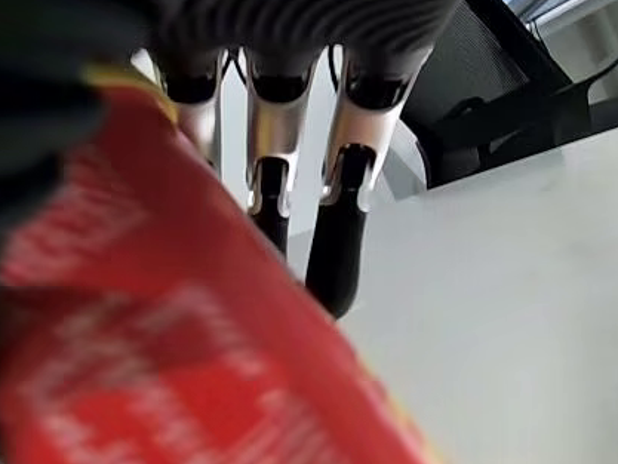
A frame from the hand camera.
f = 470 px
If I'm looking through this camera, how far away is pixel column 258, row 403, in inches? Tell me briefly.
From the lens, pixel column 258, row 403 is about 2.7 in away.
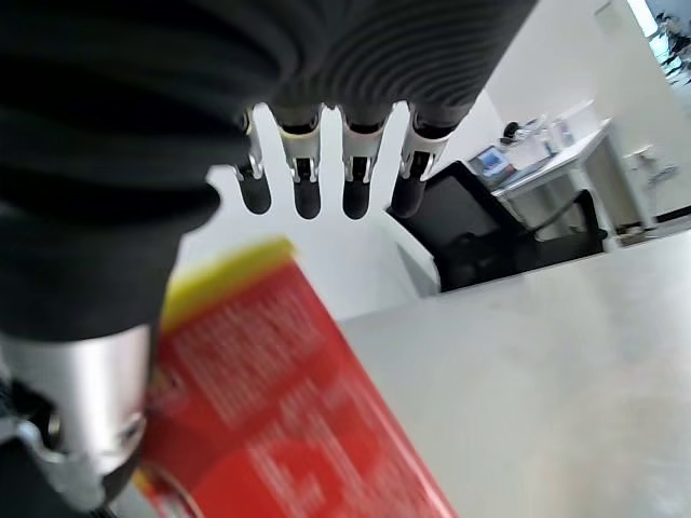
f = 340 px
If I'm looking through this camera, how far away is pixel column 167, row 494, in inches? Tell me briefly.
From the lens, pixel column 167, row 494 is about 4.1 in away.
